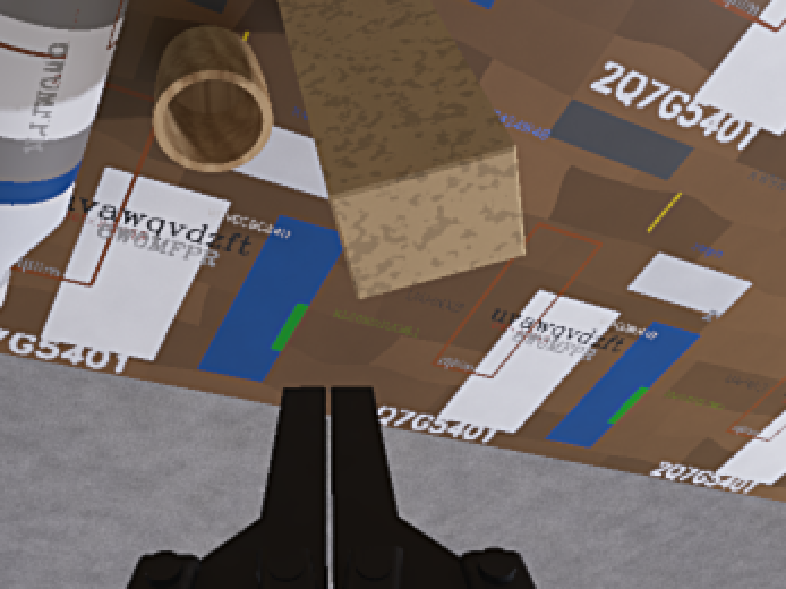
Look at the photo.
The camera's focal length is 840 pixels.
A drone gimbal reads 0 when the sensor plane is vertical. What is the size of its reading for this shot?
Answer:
45°.
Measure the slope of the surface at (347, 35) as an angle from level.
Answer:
90°.
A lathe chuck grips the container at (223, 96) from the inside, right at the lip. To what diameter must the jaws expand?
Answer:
3.4 cm.
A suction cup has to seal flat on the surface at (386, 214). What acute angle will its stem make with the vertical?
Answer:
0°.
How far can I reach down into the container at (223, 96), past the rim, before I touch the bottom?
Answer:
3.2 cm.
